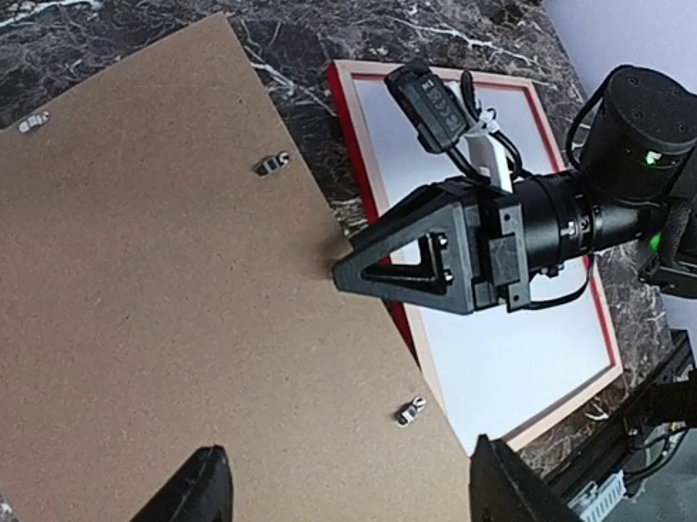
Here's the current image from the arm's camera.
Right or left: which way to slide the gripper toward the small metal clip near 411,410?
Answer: Right.
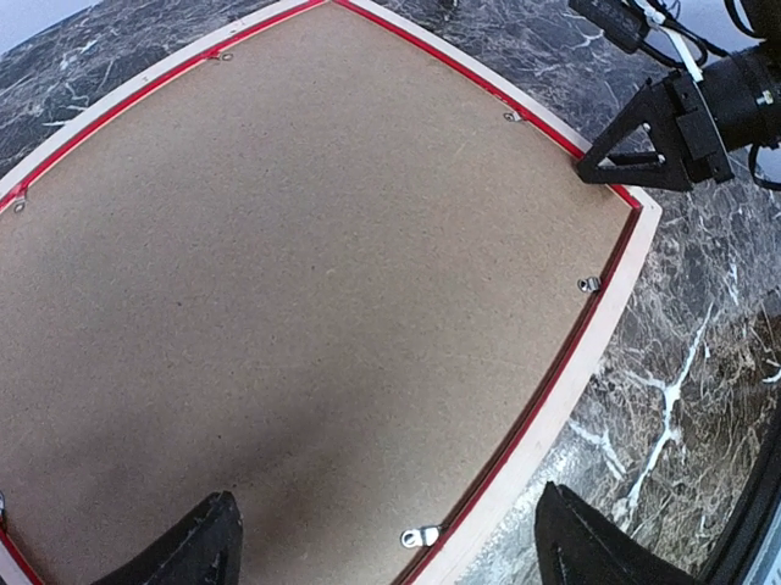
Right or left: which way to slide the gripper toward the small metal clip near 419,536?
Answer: Right.
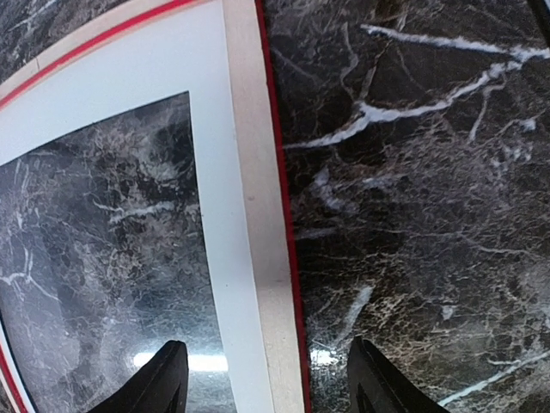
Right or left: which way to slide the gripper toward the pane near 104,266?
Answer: Left.
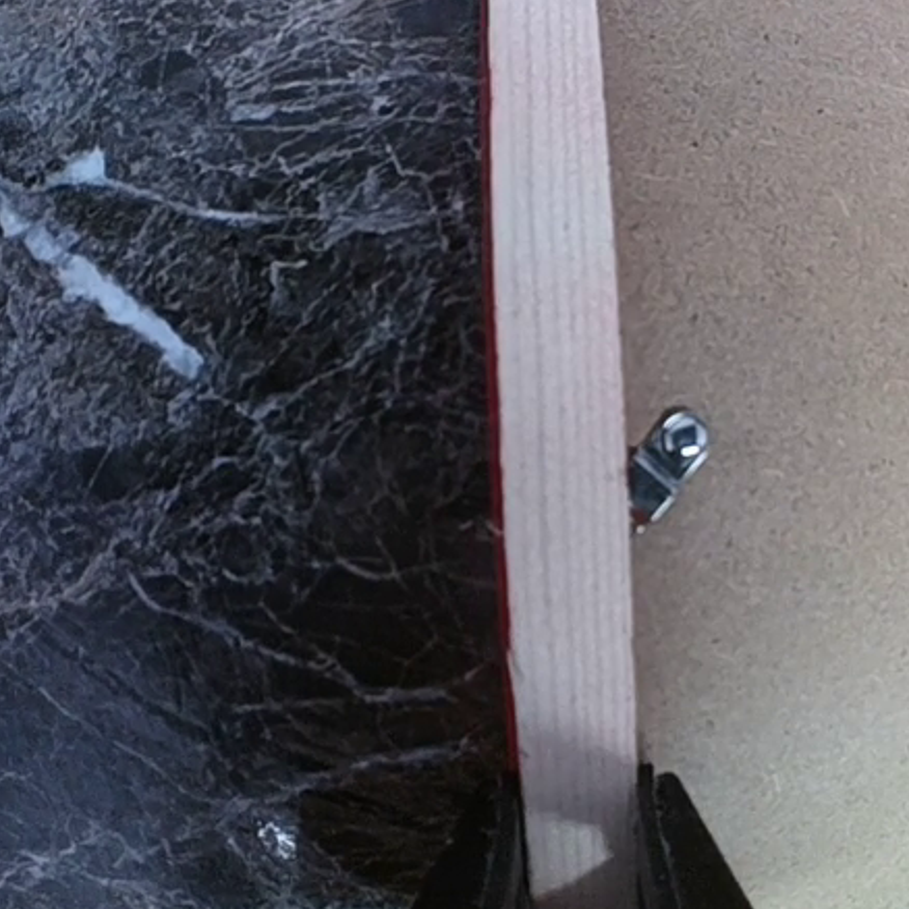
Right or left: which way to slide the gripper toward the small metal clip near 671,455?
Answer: Right.
